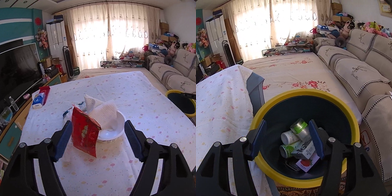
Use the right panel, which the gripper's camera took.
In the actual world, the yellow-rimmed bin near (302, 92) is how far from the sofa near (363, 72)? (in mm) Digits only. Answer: 822
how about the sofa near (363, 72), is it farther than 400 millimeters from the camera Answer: yes
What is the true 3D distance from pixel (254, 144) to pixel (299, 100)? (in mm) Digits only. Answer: 196
